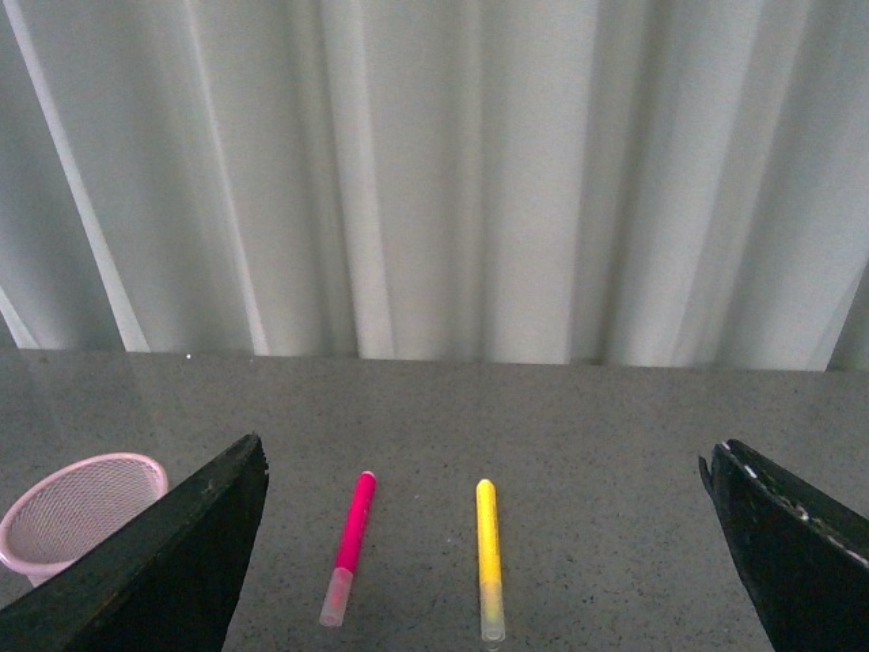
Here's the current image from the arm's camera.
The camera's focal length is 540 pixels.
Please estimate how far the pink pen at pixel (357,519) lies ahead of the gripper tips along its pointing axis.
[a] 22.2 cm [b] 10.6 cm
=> a
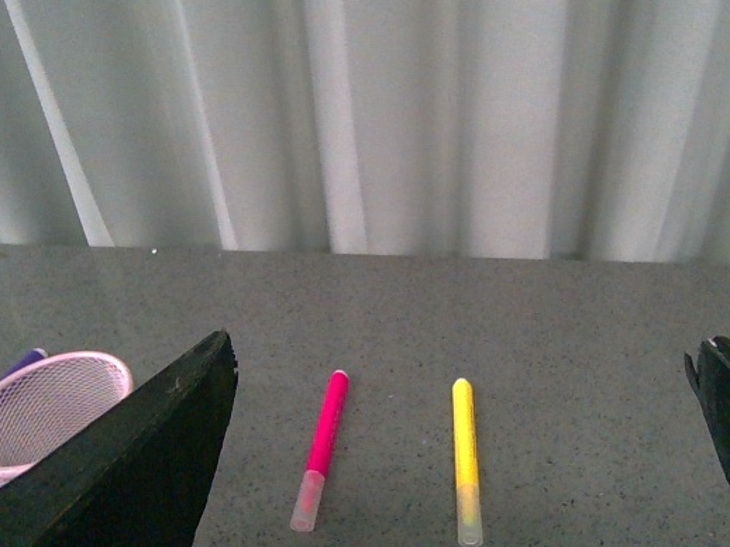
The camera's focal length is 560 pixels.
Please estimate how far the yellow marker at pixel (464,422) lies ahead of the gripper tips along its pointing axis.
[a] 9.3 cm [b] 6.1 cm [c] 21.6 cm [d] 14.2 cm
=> c
